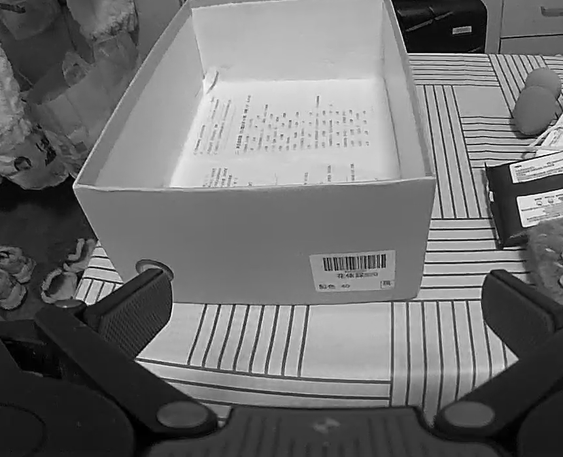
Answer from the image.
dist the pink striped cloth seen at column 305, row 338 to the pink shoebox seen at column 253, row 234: 8 centimetres
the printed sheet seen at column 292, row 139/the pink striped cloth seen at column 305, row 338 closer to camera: the pink striped cloth
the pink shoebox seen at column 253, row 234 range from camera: 27 centimetres
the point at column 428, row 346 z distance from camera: 29 centimetres
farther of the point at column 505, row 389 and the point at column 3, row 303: the point at column 3, row 303
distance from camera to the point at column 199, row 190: 25 centimetres
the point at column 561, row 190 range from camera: 33 centimetres
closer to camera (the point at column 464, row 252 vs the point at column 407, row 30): the point at column 464, row 252
